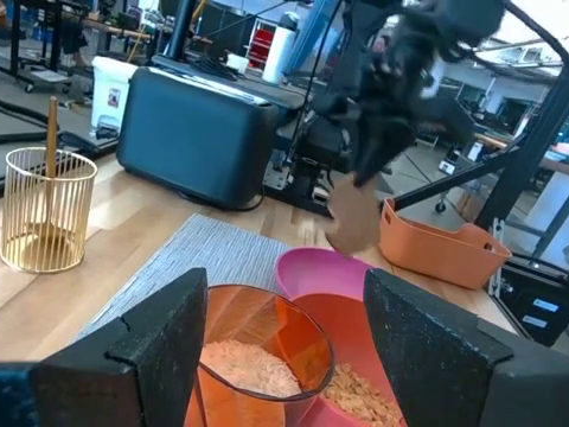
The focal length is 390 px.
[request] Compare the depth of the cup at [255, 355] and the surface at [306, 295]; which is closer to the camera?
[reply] the cup at [255, 355]
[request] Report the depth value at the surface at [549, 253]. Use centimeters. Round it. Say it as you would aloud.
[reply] three hundred eighty-two centimetres
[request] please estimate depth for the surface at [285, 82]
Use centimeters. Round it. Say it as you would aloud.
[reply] one hundred fifty-one centimetres
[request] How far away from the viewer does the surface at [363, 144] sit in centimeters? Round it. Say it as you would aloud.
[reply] forty-three centimetres
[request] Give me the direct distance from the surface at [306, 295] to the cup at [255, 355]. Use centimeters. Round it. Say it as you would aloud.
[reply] eleven centimetres
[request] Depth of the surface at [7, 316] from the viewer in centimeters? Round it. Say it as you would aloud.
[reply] twenty-nine centimetres
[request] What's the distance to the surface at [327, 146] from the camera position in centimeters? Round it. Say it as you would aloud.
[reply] seventy-three centimetres
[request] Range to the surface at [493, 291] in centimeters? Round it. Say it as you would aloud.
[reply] seventy centimetres
